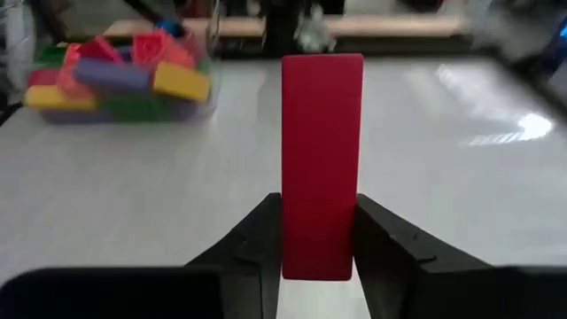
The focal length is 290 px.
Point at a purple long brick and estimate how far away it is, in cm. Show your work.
Pixel: (104, 74)
Edge pixels: (76, 70), (150, 82)
Size in pixels = √((150 - 76)² + (82 - 70)²) = 75 px
Actual size ≈ 7.7 cm
Depth = focal length · actual size / size in pixels = 290 · 7.7 / 75 = 29.8 cm
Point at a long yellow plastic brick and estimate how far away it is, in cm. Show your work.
Pixel: (180, 82)
Edge pixels: (154, 75), (208, 88)
Size in pixels = √((208 - 154)² + (88 - 75)²) = 56 px
Actual size ≈ 6.0 cm
Depth = focal length · actual size / size in pixels = 290 · 6.0 / 56 = 31.1 cm
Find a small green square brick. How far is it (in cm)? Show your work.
Pixel: (130, 107)
Edge pixels: (103, 108), (166, 108)
Size in pixels = 166 - 103 = 63 px
Actual size ≈ 7.4 cm
Depth = focal length · actual size / size in pixels = 290 · 7.4 / 63 = 34.1 cm
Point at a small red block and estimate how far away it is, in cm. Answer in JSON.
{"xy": [97, 49], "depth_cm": 32.2}
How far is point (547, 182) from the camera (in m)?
0.304
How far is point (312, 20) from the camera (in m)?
0.449
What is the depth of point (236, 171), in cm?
30.7
